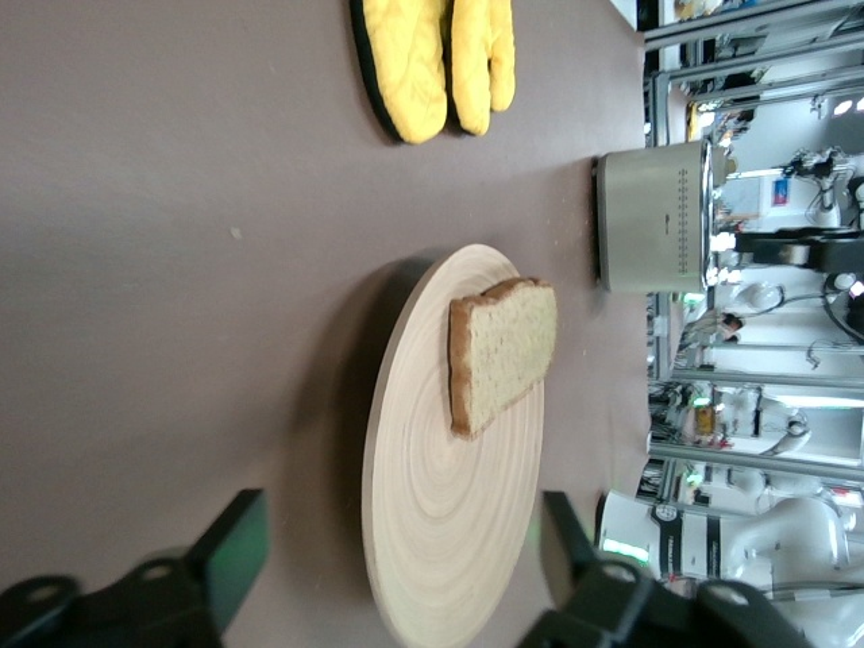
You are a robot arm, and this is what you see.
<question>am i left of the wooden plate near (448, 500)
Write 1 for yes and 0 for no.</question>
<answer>1</answer>
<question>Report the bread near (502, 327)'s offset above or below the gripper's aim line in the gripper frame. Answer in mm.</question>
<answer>up by 41 millimeters</answer>
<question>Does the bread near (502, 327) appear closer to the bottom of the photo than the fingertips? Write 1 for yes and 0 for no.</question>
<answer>0</answer>
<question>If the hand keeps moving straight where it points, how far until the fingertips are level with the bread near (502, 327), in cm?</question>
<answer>26.9 centimeters</answer>
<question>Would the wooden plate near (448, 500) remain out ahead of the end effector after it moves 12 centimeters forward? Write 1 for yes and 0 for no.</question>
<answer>1</answer>
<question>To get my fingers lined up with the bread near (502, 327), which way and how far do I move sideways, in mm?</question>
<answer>right by 64 millimeters</answer>
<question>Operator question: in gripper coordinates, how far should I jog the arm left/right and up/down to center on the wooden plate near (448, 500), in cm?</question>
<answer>right by 2.0 centimeters, then down by 9.6 centimeters</answer>
